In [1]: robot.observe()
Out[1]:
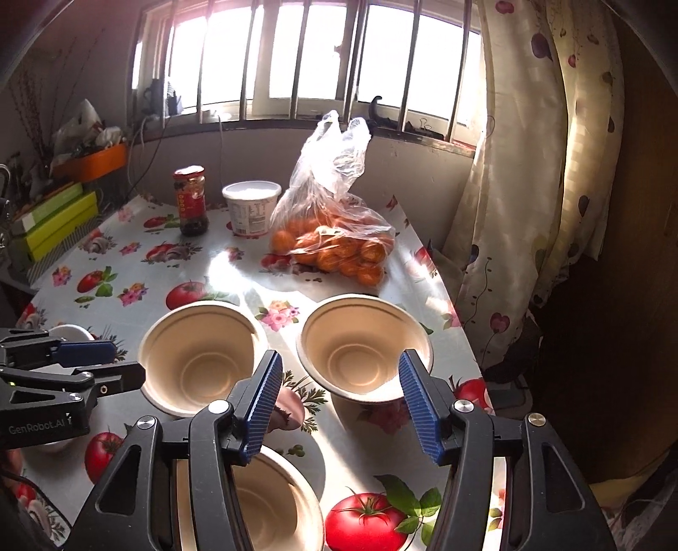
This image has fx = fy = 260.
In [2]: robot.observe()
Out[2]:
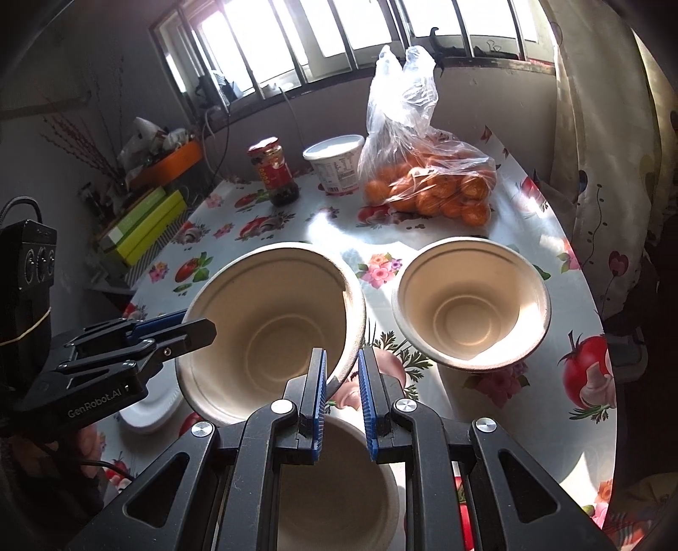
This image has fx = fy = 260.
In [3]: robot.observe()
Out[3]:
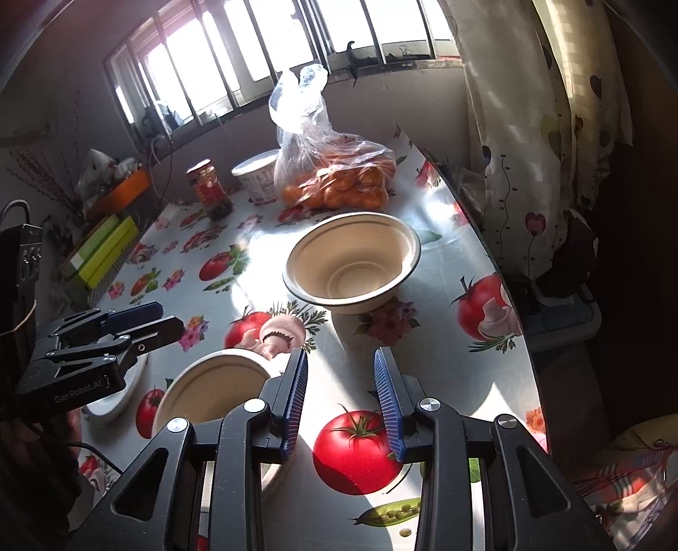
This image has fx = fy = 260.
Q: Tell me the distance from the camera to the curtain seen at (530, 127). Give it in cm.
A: 27.2
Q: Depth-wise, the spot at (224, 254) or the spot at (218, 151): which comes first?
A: spot at (224, 254)
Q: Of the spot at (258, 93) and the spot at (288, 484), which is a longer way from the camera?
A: spot at (258, 93)
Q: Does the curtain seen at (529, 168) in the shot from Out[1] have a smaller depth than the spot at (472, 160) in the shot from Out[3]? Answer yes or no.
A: Yes.
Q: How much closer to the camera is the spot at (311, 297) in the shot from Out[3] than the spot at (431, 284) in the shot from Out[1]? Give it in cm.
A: 17.0
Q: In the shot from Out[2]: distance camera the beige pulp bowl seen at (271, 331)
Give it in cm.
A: 19.8
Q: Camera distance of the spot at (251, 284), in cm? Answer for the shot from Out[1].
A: 37.1
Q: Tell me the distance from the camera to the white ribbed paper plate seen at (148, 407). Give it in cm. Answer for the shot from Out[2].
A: 24.7
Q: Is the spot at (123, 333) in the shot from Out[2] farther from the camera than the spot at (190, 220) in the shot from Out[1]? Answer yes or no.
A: No.
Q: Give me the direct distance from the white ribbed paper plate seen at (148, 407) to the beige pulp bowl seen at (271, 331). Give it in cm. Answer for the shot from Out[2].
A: 23.5
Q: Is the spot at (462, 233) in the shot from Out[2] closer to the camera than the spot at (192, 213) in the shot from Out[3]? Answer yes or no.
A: Yes.
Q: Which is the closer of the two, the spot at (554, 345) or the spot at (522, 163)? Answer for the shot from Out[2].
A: spot at (554, 345)
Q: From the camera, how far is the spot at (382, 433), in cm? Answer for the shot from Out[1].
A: 21.6
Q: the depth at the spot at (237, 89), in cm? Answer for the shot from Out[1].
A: 53.2
